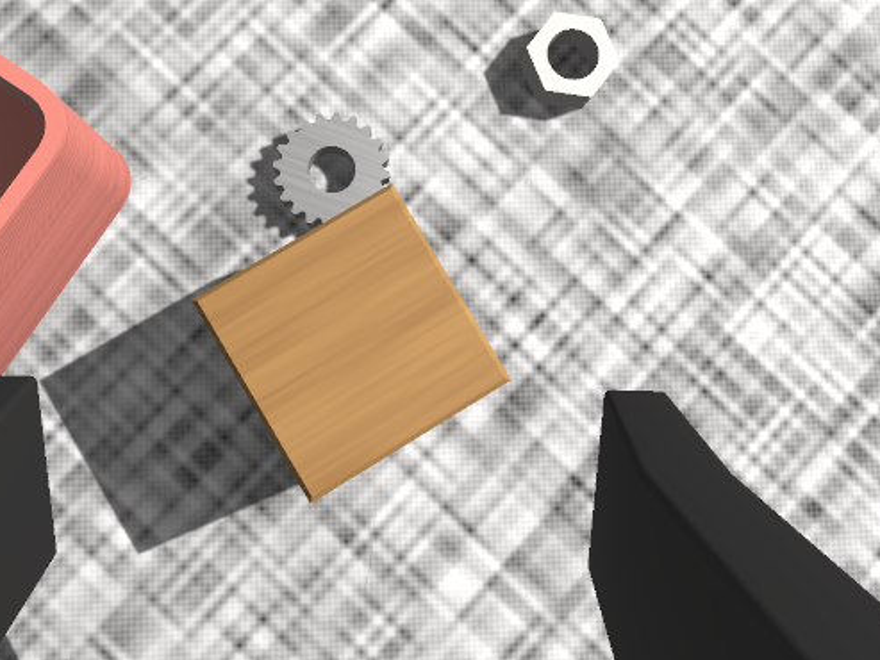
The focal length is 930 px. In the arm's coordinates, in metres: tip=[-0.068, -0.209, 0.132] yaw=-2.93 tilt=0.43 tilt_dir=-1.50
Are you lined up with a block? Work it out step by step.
Block: pixel (350, 341)
Going straight down, the gripper lands at: (333, 433)
Gap right in the picture ≈ 0.003 m
Gap up in the picture ≈ 0.018 m
Picture right, in the arm's axes = (cos(yaw), sin(yaw)) = (cos(-2.93), sin(-2.93)) = (-0.978, -0.210)
Picture up, in the arm's axes = (-sin(yaw), cos(yaw)) = (0.210, -0.978)
Move = gap right × picture right + gap up × picture up = 0.003 × (-0.978, -0.210) + 0.018 × (0.210, -0.978) = (0.001, -0.018) m
Goal = tip + move = (-0.068, -0.209) + (0.001, -0.018) = (-0.067, -0.227) m
Distance to move = √(0.001² + (-0.018)²) = 0.018 m
Lined up (within 0.02 m)? 0.018 < 0.02, so yes
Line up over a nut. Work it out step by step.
Nut: pixel (573, 36)
Going straight down, the gripper lands at: (333, 433)
Gap right in the picture ≈ 0.054 m
Gap up in the picture ≈ 0.093 m
Picture right, in the arm's axes = (cos(yaw), sin(yaw)) = (cos(-2.93), sin(-2.93)) = (-0.978, -0.210)
Picture up, in the arm's axes = (-sin(yaw), cos(yaw)) = (0.210, -0.978)
Move = gap right × picture right + gap up × picture up = 0.054 × (-0.978, -0.210) + 0.093 × (0.210, -0.978) = (-0.033, -0.102) m
Goal = tip + move = (-0.068, -0.209) + (-0.033, -0.102) = (-0.101, -0.311) m
Distance to move = √((-0.033)² + (-0.102)²) = 0.107 m
Lined up before the move (within 0.02 m)? 0.107 ≥ 0.02, so no
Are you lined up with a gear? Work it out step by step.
Gear: pixel (316, 147)
Going straight down, the gripper lands at: (333, 433)
Gap right in the picture ≈ -0.007 m
Gap up in the picture ≈ 0.063 m
Picture right, in the arm's axes = (cos(yaw), sin(yaw)) = (cos(-2.93), sin(-2.93)) = (-0.978, -0.210)
Picture up, in the arm's axes = (-sin(yaw), cos(yaw)) = (0.210, -0.978)
Move = gap right × picture right + gap up × picture up = -0.007 × (-0.978, -0.210) + 0.063 × (0.210, -0.978) = (0.020, -0.060) m
Goal = tip + move = (-0.068, -0.209) + (0.020, -0.060) = (-0.048, -0.269) m
Distance to move = √(0.020² + (-0.060)²) = 0.063 m
Lined up (within 0.02 m)? 0.063 ≥ 0.02, so no
